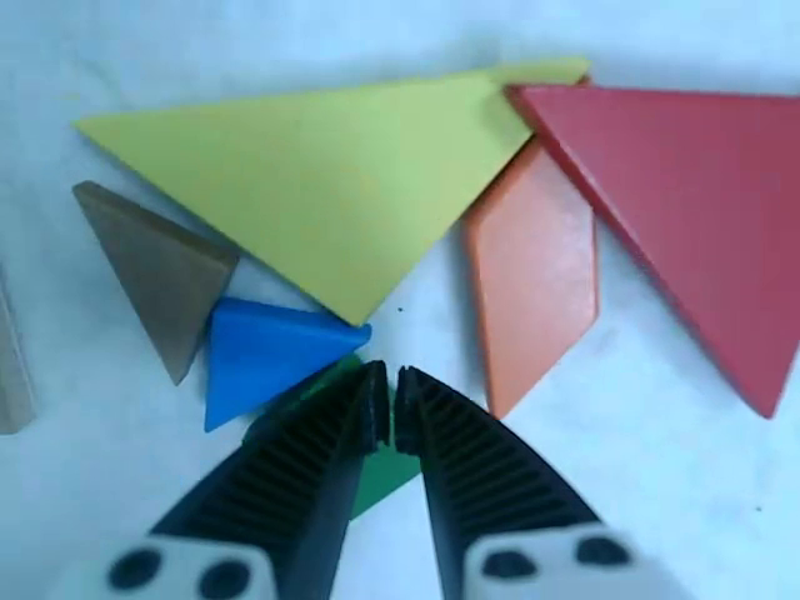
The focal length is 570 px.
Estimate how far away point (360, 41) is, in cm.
10.8
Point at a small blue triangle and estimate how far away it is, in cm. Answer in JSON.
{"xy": [269, 358], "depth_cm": 12.7}
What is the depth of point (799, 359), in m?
0.132
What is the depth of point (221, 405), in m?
0.133
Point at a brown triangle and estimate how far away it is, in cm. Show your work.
Location: (156, 269)
Edges: (121, 287), (209, 239)
Size in the image = √((209 − 121)² + (287 − 239)²) = 100 px
Real size ≈ 2.2 cm
Depth = focal length × real size ÷ size in the image = 570 × 2.2 ÷ 100 = 12.5 cm
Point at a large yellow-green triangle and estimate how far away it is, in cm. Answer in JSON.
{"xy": [336, 174], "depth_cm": 11.0}
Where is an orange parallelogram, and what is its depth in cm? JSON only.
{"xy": [533, 286], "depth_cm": 11.7}
